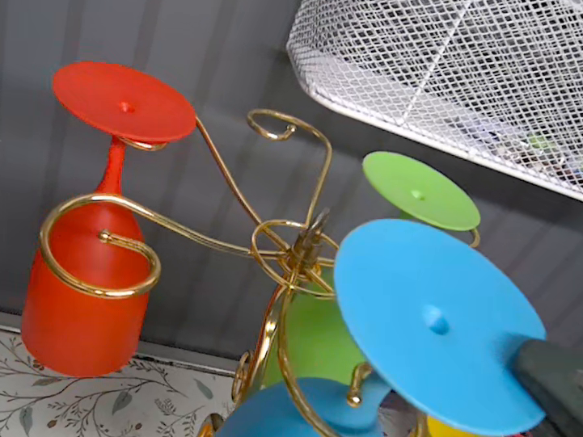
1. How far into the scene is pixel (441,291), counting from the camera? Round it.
Estimated at 0.18m.
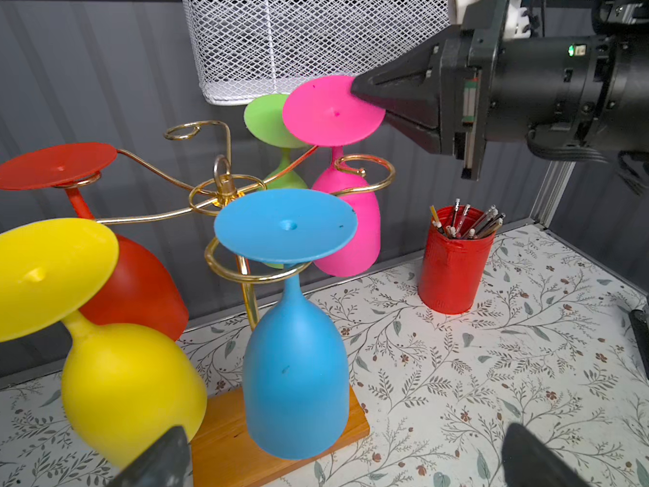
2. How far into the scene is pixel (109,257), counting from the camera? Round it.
Estimated at 0.18m.
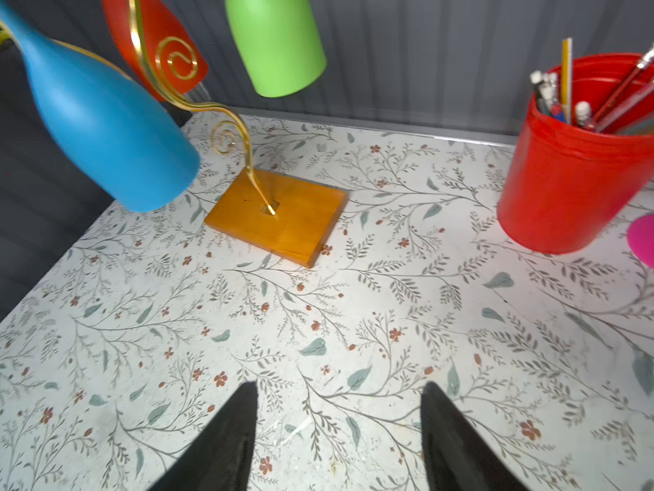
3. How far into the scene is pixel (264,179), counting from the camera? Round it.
Estimated at 0.47m.
